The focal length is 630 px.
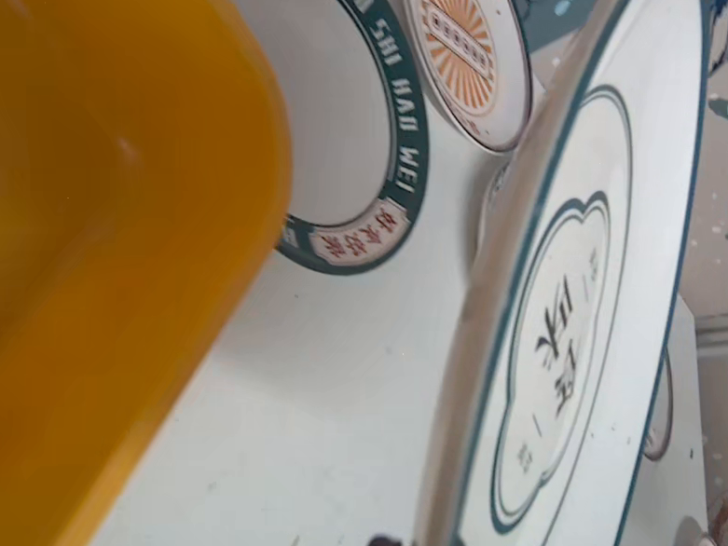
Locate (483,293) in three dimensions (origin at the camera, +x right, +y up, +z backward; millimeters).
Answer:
(17, -2, -85)

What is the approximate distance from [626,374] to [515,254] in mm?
144

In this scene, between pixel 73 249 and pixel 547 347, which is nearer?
pixel 547 347

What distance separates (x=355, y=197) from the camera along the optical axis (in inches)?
13.44

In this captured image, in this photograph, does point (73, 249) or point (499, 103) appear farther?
point (499, 103)

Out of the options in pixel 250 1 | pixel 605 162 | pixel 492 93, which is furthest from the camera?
pixel 492 93

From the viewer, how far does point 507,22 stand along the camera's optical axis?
513 mm

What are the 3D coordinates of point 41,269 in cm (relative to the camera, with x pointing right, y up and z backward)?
(-10.4, 0.2, -21.4)

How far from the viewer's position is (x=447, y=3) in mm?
451

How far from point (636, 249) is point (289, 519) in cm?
18.4

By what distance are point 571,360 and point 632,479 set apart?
0.074 meters

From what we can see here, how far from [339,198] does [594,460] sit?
0.181m

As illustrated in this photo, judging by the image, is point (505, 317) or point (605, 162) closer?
point (505, 317)

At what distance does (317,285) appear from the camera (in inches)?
12.60

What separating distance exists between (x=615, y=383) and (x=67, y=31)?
0.707 feet

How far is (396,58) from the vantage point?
375 mm

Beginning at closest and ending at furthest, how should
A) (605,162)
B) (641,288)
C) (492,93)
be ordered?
1. (605,162)
2. (641,288)
3. (492,93)

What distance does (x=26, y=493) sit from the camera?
0.162m

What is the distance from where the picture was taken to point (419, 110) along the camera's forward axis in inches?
15.06

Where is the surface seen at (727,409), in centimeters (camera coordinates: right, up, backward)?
(51.8, -17.8, -87.4)

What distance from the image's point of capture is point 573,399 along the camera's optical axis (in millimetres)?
179

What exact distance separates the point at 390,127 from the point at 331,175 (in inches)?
2.48

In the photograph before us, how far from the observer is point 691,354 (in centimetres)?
83.7
